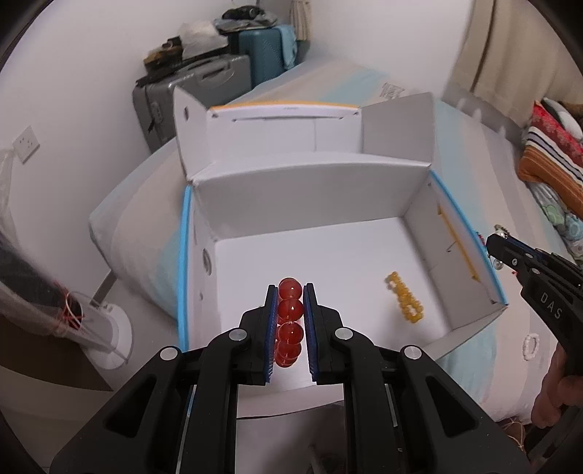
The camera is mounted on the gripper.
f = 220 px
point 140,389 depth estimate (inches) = 1.8
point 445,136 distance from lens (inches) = 25.0
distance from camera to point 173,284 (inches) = 11.9
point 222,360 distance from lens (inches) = 2.5
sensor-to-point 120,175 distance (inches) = 27.0
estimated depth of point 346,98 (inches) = 27.8
